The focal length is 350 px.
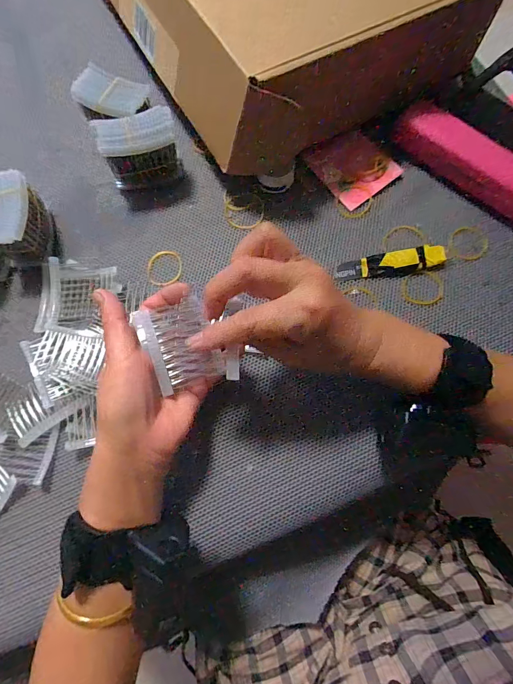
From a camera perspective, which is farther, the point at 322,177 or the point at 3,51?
the point at 3,51

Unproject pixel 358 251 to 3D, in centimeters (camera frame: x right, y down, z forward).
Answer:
(9.6, -8.6, 33.5)

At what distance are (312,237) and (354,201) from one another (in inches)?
2.25

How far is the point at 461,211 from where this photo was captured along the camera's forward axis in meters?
0.339

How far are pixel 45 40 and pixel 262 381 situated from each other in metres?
0.468

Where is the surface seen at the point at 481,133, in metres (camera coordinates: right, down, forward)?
(0.219, -0.203, 0.343)

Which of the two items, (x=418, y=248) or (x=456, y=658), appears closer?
(x=456, y=658)

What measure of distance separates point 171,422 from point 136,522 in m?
0.066

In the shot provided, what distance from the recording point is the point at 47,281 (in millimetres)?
321

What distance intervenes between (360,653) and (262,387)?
0.684ft

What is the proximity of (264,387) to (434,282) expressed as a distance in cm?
18.2

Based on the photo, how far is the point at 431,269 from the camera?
32.4cm

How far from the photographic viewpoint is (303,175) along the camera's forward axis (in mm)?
349

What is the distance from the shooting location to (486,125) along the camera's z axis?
1.112 feet

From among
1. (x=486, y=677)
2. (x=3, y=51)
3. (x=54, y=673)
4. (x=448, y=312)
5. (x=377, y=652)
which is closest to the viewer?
(x=486, y=677)

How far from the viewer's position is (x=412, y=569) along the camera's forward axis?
388 millimetres

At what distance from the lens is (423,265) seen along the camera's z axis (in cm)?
32.4

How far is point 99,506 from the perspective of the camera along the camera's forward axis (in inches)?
8.67

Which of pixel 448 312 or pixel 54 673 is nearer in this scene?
pixel 54 673

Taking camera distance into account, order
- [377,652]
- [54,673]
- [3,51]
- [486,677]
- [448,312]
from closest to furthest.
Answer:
[486,677]
[54,673]
[377,652]
[448,312]
[3,51]

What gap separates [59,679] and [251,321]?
25.9cm

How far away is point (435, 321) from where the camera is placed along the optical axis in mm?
317

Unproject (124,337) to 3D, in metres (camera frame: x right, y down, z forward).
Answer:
(-0.087, -0.003, 0.233)
